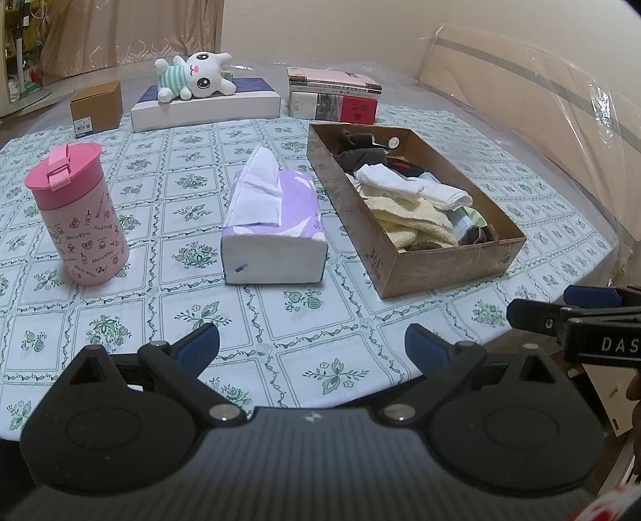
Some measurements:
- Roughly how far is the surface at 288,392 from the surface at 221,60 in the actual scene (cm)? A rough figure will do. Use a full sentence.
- The distance of the surface at 288,392 from the surface at 221,60 is about 70cm.
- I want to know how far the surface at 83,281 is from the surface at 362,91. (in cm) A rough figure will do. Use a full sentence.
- The surface at 83,281 and the surface at 362,91 are 71cm apart.
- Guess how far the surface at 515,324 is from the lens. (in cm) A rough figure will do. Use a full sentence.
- Relative to the camera, the surface at 515,324 sits at a depth of 16cm.
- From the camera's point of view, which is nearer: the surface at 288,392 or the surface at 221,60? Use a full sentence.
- Between the surface at 288,392 and the surface at 221,60, the lens is nearest to the surface at 288,392.
